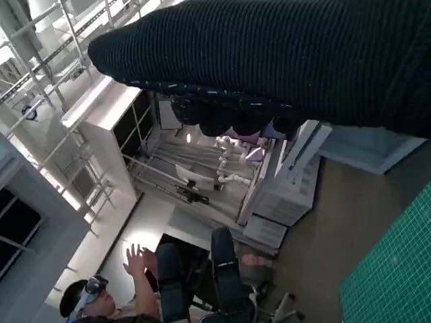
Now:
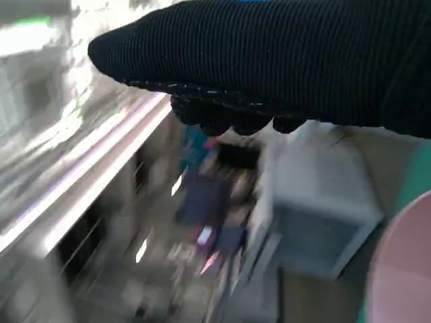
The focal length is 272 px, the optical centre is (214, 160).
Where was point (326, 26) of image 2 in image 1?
on the gripper
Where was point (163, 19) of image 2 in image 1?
on the gripper
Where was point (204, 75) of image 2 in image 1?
on the gripper
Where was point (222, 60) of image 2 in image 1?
on the gripper
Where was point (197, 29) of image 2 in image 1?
on the gripper
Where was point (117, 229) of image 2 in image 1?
[167, 114]
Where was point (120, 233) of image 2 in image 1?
[170, 118]
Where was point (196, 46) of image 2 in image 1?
on the gripper
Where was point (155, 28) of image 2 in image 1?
on the gripper
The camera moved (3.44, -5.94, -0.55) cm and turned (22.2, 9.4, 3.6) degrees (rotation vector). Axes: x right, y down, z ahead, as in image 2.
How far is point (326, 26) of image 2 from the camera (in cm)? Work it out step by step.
Same point in image 1: it moves with the camera, so can't triangulate
Estimated depth ≈ 5.4 cm
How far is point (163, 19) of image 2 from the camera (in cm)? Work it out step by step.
Same point in image 1: it moves with the camera, so can't triangulate
Estimated depth ≈ 6.8 cm
